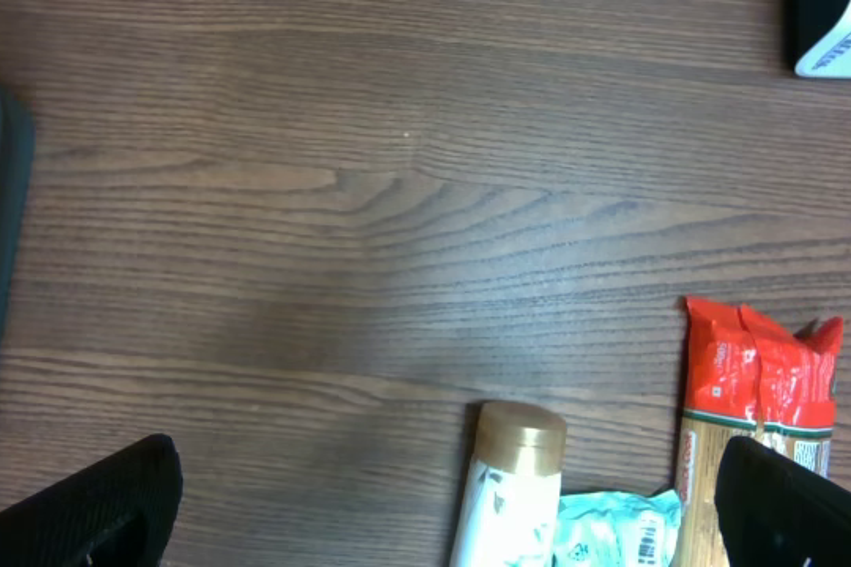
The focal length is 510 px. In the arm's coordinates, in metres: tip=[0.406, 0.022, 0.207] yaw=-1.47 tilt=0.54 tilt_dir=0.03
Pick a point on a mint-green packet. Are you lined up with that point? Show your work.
Mint-green packet: at (616, 526)
Spot straight below the gripper: (423, 370)
Error right in the picture: about 0.107 m
Error up in the picture: about -0.083 m
Picture right, in the arm's axes = (cos(yaw), sin(yaw)) = (cos(-1.47), sin(-1.47)) = (0.101, -0.995)
Picture up, in the arm's axes = (-sin(yaw), cos(yaw)) = (0.995, 0.101)
Move = error right * picture right + error up * picture up = 0.107 * (0.101, -0.995) + (-0.083) * (0.995, 0.101) = (-0.072, -0.115) m
Target = tip + move = (0.406, 0.022) + (-0.072, -0.115) = (0.334, -0.093) m
Distance to move = sqrt((-0.072)^2 + (-0.115)^2) = 0.136 m
Lined up (within 0.02 m)? 0.136 >= 0.02, so no
